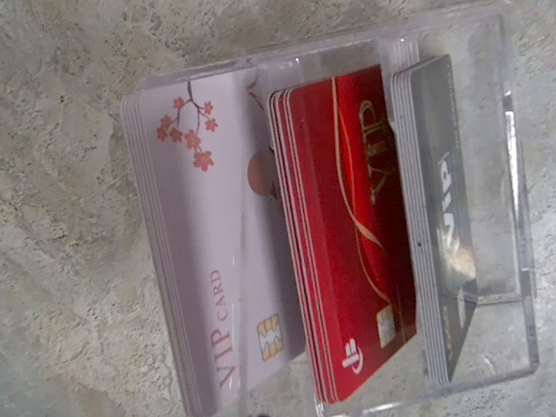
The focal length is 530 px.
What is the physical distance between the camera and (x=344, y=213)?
0.154 meters

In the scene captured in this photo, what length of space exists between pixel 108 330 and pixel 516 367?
0.165 metres

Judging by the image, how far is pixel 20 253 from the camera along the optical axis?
0.219 m

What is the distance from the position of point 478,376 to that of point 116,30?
19.0 centimetres

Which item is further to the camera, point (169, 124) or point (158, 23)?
point (158, 23)

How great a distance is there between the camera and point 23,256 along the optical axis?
0.219 m

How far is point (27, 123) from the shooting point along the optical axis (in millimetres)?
203

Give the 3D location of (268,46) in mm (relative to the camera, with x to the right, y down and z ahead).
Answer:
(-5, -57, 193)

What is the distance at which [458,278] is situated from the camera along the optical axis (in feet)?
0.586

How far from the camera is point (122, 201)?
210 mm

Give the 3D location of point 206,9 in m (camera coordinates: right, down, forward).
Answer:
(-0.028, -0.070, 0.189)

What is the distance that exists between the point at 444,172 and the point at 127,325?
0.140 meters

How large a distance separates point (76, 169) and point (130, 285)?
1.97 inches

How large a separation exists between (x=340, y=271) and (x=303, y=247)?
15 millimetres

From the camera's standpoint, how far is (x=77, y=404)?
0.776ft

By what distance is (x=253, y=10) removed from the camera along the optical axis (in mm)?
189

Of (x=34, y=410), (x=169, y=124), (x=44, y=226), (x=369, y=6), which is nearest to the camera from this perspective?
(x=169, y=124)

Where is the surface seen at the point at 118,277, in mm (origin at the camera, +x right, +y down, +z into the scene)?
(-68, 26, 219)

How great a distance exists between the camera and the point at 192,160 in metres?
0.139

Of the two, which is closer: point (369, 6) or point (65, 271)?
point (369, 6)

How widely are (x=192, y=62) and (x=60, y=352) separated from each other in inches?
5.12

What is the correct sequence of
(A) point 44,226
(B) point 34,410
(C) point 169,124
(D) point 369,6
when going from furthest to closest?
1. (B) point 34,410
2. (A) point 44,226
3. (D) point 369,6
4. (C) point 169,124

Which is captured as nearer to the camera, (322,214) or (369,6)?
(322,214)
